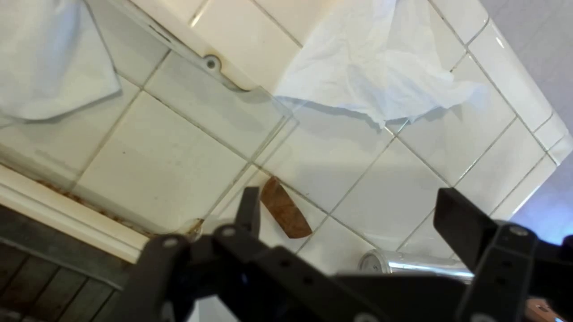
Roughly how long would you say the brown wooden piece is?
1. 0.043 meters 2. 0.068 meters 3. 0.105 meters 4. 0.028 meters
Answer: 2.
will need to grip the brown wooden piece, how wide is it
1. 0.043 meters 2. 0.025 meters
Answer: 2.
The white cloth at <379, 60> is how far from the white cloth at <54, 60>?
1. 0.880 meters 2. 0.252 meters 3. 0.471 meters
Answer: 2.
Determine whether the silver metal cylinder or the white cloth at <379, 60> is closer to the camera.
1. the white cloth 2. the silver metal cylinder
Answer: 1.
